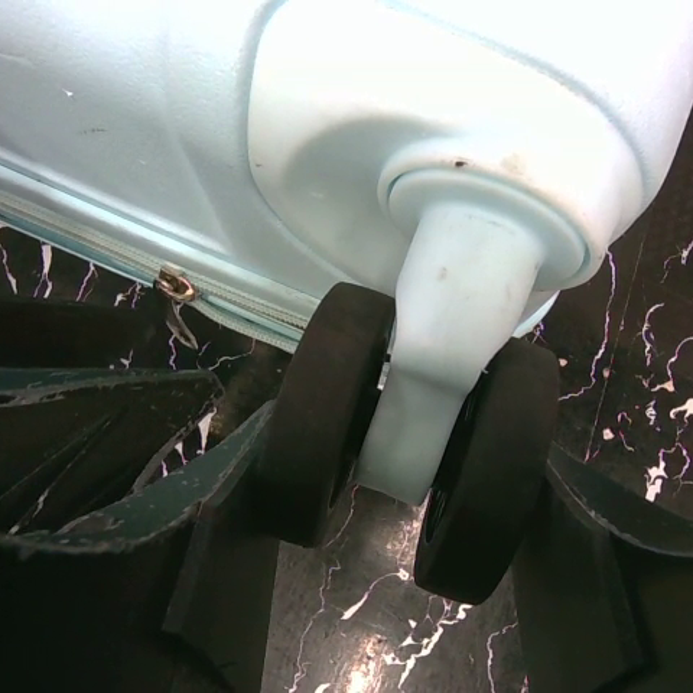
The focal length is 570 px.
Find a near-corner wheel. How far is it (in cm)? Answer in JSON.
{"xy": [493, 468], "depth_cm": 10.1}
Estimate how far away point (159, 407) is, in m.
0.176
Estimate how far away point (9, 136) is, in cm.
14.4
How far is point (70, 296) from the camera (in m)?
0.312
